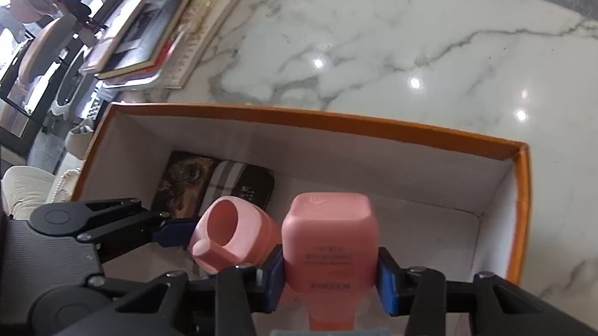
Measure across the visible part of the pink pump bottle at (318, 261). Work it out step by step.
Physical size ~ 3.4 cm
Edge pixels: (285, 261), (376, 261)
Size in the image = 376 - 285 = 91 px
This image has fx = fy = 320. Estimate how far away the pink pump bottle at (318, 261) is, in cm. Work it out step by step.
Depth = focal length * physical size / size in the image = 320 * 3.4 / 91 = 12.0 cm
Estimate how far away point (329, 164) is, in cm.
21.4
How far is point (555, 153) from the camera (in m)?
0.220
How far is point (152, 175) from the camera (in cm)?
27.2
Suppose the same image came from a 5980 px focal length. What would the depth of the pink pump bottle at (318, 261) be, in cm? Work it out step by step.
Depth = focal length * physical size / size in the image = 5980 * 3.4 / 91 = 223.4 cm
